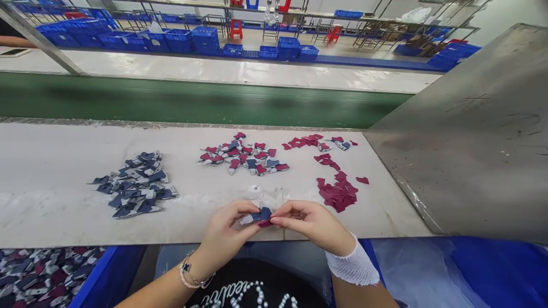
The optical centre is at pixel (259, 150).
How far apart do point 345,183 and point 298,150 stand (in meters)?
0.180

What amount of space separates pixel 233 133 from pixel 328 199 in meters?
0.383

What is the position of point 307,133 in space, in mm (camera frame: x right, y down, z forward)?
(174, -83, 489)

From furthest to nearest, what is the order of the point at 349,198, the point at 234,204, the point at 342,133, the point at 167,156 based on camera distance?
the point at 342,133 > the point at 167,156 > the point at 349,198 > the point at 234,204

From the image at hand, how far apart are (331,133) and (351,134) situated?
3.23 inches

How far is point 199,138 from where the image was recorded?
0.438 m

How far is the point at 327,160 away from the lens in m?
0.420

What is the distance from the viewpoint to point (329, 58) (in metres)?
3.150

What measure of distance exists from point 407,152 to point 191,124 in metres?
0.672

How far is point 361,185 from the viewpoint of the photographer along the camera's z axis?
0.375 metres

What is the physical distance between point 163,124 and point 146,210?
1.175 ft

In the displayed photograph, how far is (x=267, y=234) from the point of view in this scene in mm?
293

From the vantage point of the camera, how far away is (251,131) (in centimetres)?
47.4

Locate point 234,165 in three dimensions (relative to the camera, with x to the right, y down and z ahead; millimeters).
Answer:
(-69, 54, 377)

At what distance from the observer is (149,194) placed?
30.3 cm

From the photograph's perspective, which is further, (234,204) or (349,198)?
(349,198)

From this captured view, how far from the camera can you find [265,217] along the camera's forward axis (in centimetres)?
24.4

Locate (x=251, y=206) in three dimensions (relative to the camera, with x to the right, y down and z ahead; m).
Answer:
(-0.014, 0.132, 0.236)

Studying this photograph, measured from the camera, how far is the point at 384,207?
0.344m

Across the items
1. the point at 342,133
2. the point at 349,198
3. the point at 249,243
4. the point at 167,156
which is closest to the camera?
the point at 349,198

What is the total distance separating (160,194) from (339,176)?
474 mm

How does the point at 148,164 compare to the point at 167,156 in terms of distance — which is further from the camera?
the point at 167,156
